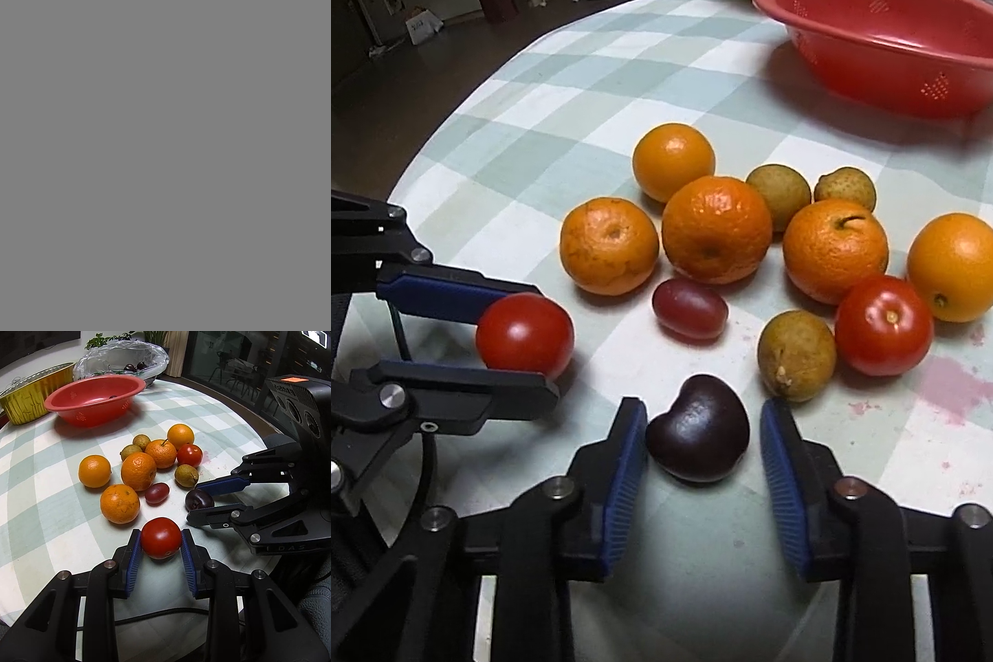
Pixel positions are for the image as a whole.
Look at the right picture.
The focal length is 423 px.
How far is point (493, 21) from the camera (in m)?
2.26
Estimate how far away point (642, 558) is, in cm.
10.7
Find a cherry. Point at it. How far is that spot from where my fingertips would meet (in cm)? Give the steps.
Where the fingertips would meet: at (705, 420), depth ~ 12.9 cm
Cherry: at (698, 439), depth ~ 10.8 cm
Ahead = object depth - fingertip depth = 10.8 - 12.9 = -2.1 cm
Right of the fingertips ~ -0.2 cm
Down from the fingertips ~ -0.1 cm
Total distance = sqrt(ahead**2 + right**2 + down**2) = sqrt((-2.1)**2 + (-0.2)**2 + (-0.1)**2) = 2.1 cm
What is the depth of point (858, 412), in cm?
12.4
